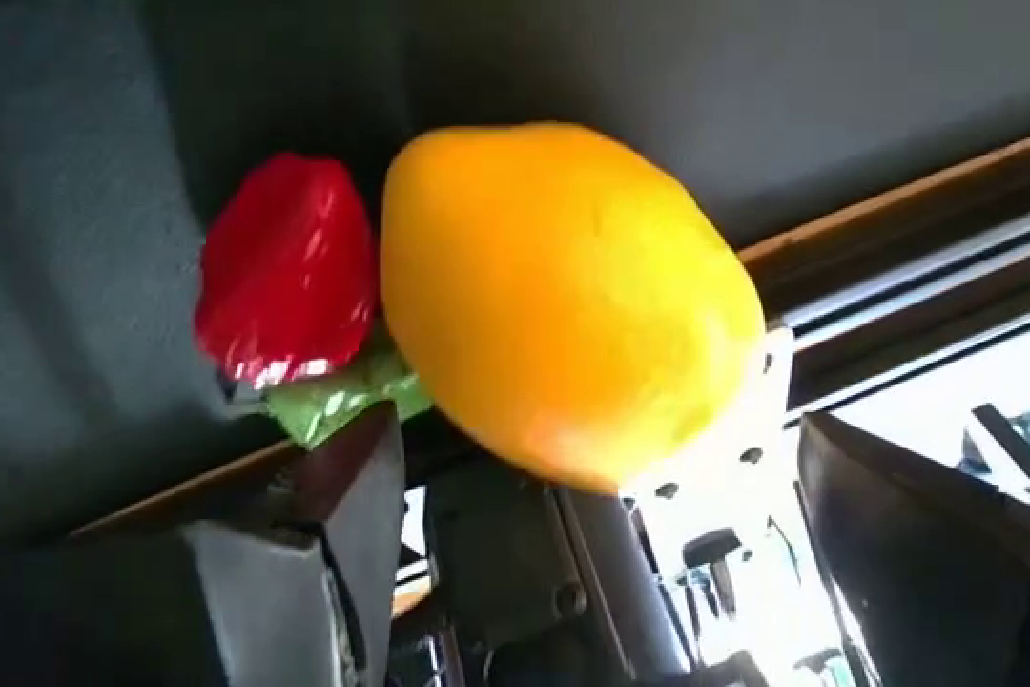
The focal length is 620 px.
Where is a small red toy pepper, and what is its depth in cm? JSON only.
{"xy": [287, 306], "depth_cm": 9.3}
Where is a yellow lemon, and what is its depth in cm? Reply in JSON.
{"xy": [575, 313], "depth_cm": 9.1}
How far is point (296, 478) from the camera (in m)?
0.07
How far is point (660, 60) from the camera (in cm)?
11.2
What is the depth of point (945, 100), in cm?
13.9
